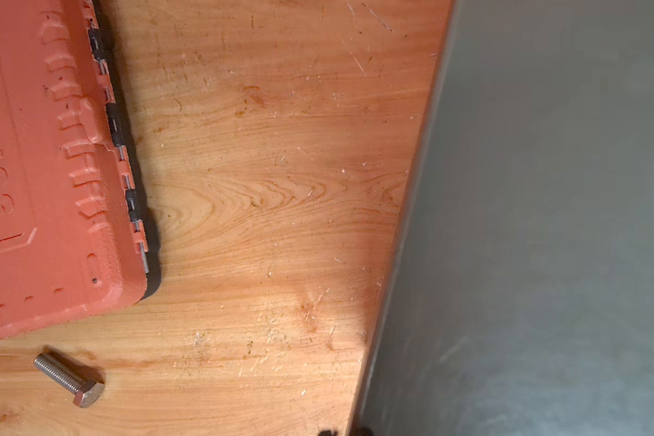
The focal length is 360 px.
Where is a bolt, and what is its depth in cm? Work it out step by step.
Location: (85, 390)
Opposite edges: (36, 356), (96, 399)
Apparent span = √((96 − 36)² + (399 − 356)²) = 74 px
True span ≈ 6.7 cm
Distance = focal length × true span ÷ apparent span = 360 × 6.7 ÷ 74 = 32.6 cm
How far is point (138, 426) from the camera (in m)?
0.332
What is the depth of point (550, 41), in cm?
8.9
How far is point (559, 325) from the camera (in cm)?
8.9
